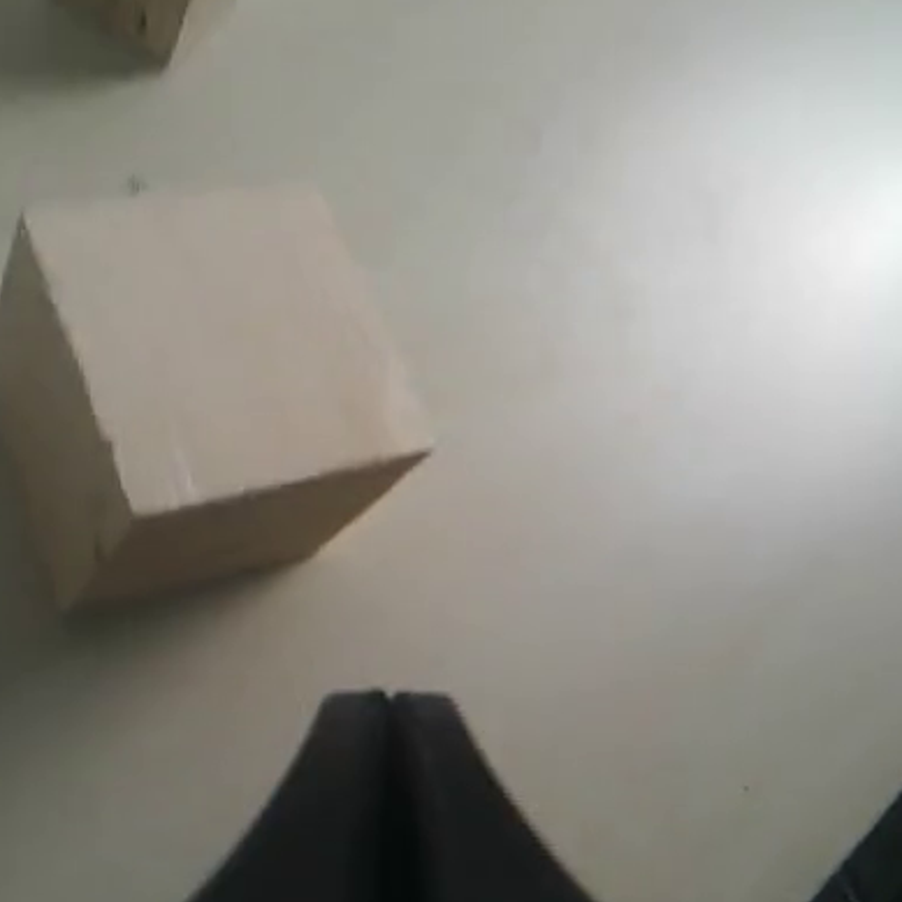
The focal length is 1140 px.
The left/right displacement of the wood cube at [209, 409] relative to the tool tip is 0.04 m to the left.
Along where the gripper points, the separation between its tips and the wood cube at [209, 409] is 0.14 m.
